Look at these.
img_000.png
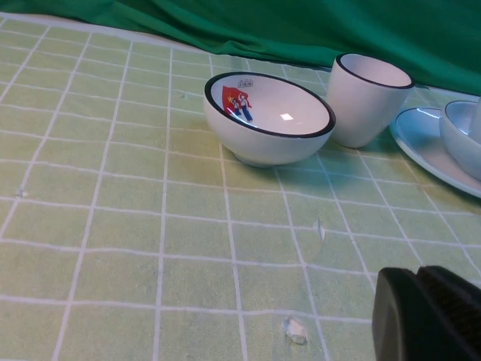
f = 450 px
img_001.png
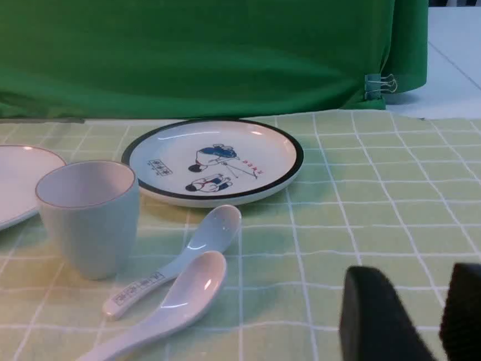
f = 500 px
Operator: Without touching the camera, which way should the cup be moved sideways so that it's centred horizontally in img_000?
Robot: Left.
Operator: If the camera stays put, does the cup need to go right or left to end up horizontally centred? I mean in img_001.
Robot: Right.
